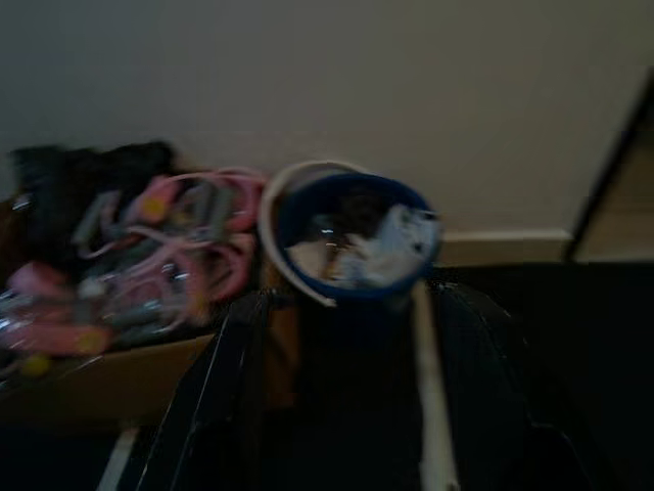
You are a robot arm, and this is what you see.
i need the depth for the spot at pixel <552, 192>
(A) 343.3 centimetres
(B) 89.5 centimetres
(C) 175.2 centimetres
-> B
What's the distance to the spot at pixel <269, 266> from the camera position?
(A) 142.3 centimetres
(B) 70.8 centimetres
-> B
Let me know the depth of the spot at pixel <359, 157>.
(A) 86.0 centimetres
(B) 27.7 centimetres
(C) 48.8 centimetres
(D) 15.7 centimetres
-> A
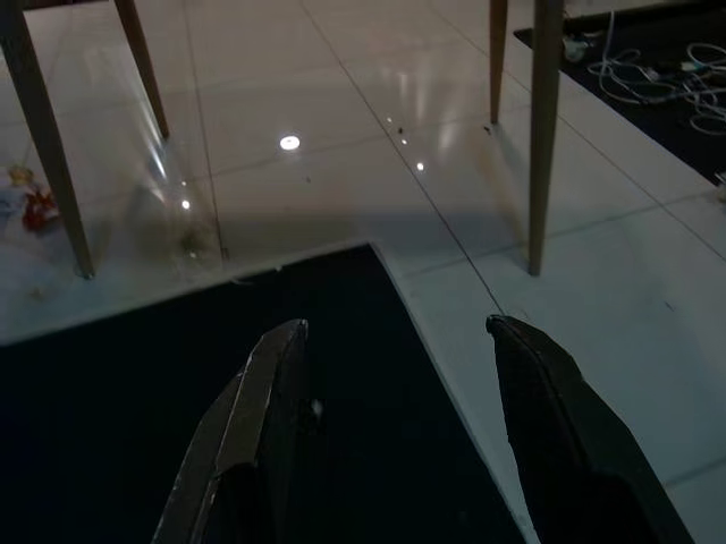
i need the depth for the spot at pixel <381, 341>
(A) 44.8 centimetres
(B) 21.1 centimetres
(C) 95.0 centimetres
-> C
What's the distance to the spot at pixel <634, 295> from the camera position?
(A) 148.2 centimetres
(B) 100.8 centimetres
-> B
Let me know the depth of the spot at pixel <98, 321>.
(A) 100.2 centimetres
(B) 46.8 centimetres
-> A
